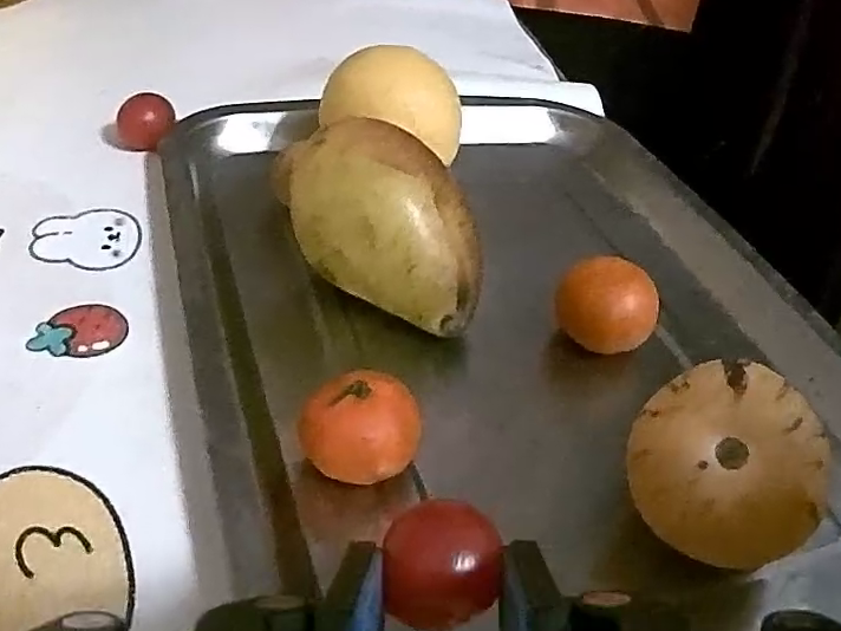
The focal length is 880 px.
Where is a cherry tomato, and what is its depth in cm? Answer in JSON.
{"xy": [442, 553], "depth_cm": 15.2}
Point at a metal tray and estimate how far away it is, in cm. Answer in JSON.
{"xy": [527, 420], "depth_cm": 24.7}
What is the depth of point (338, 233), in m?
0.256
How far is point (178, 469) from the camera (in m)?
0.211
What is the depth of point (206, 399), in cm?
21.6
